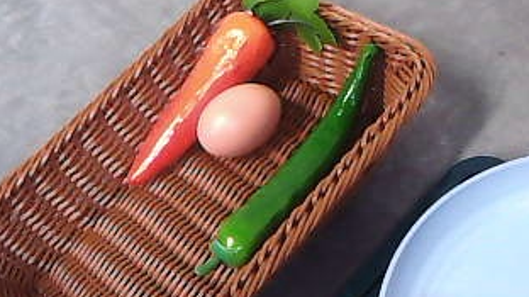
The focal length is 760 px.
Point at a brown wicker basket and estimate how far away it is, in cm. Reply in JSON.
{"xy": [33, 270], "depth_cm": 50.3}
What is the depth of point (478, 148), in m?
0.485
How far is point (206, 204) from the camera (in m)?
0.504
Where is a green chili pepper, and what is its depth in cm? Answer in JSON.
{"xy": [294, 167], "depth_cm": 46.5}
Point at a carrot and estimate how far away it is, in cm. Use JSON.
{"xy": [197, 95], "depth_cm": 50.7}
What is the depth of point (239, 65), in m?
0.507
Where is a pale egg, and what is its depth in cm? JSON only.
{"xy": [239, 119], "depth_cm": 49.0}
